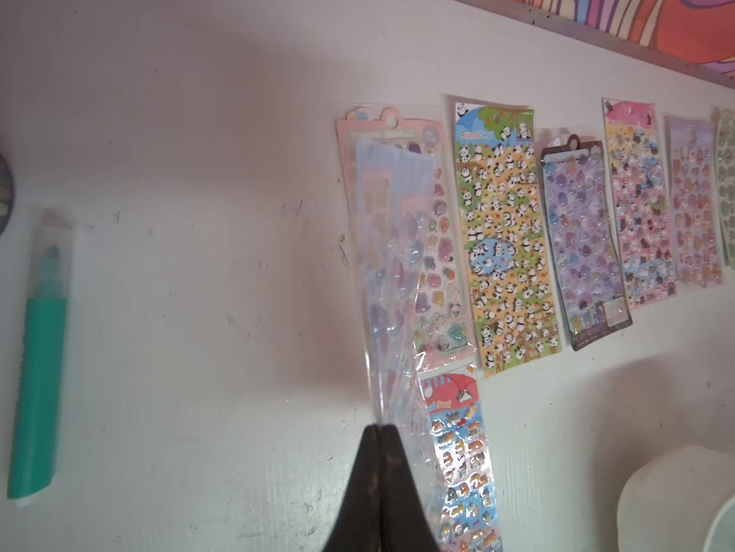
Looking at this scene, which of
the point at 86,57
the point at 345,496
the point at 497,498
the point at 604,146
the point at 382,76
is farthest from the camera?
the point at 604,146

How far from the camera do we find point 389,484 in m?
0.07

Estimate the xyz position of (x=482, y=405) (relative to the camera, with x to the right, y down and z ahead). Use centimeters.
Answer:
(10.2, 10.6, 27.0)

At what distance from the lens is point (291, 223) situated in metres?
0.22

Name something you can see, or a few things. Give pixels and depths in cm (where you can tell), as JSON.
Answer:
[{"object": "pen", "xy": [36, 364], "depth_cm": 16.4}, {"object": "sticker sheet", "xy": [392, 267]}]

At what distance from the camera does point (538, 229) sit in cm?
29.2

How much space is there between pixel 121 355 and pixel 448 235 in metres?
0.24

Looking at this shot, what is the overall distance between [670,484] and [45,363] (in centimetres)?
45.4

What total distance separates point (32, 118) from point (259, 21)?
0.14 meters

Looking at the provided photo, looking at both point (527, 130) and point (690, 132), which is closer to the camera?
point (527, 130)

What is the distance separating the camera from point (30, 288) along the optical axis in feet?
0.56

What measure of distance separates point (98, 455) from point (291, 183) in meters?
0.19

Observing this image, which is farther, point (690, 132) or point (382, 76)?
point (690, 132)

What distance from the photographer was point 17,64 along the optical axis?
6.71 inches

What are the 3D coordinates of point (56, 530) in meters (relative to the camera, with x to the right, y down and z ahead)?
(-0.170, 0.130, 0.175)

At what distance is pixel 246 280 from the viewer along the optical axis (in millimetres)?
208

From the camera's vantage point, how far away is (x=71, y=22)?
17.8 centimetres

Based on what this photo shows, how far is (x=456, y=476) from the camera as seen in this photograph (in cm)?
25.9
